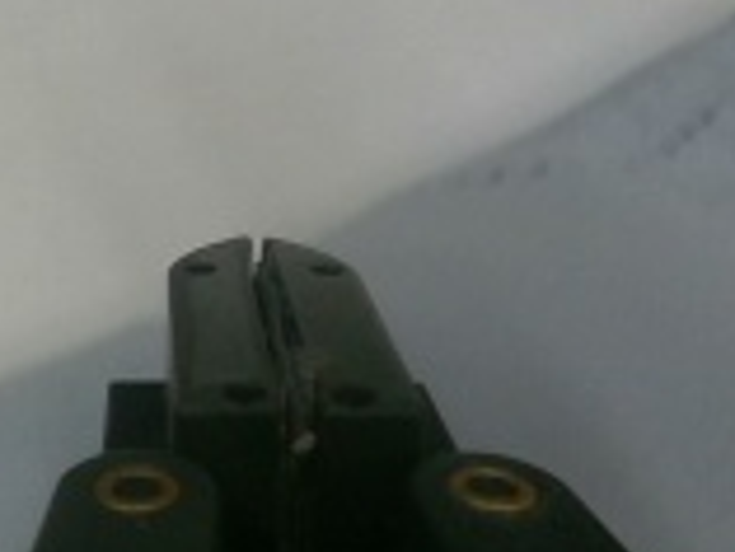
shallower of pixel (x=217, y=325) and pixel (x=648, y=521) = pixel (x=217, y=325)
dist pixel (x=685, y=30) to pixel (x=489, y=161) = 62mm
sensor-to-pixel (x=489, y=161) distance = 213mm
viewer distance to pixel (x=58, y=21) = 212mm
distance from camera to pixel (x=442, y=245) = 200mm
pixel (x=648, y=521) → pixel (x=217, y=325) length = 106mm
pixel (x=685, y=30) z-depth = 242mm
